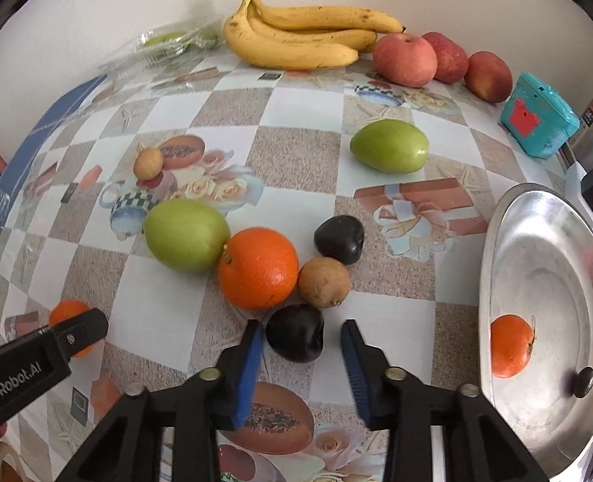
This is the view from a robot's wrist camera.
Along the viewing direction, how far away is the green fruit at 186,235 in cm?
11.3cm
Distance of the dark plum at 295,333 relative to the surface at 108,102 in cm?
38.7cm
Check: the brown fruit at 324,282 nearer than 20cm to camera?
Yes
